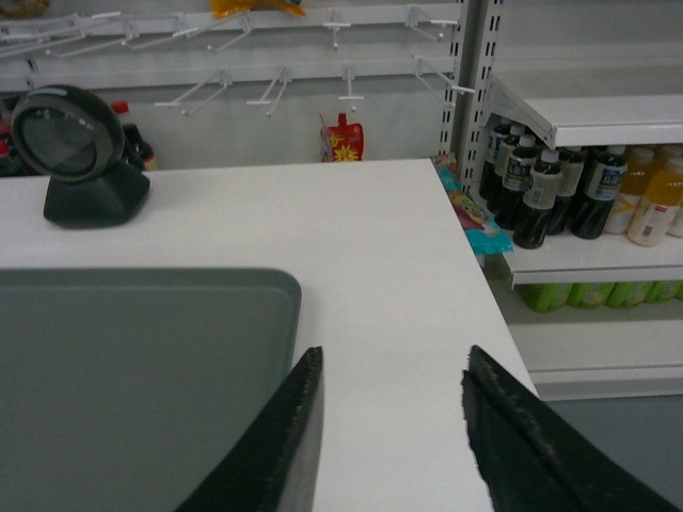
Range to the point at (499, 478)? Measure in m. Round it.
~0.08 meters.
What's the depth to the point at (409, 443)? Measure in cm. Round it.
~26 centimeters.
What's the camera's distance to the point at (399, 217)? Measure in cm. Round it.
~46 centimeters.
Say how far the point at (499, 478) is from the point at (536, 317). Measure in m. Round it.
~1.13 meters.
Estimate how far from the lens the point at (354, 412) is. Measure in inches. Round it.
~11 inches.
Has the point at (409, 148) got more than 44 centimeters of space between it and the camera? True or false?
True.
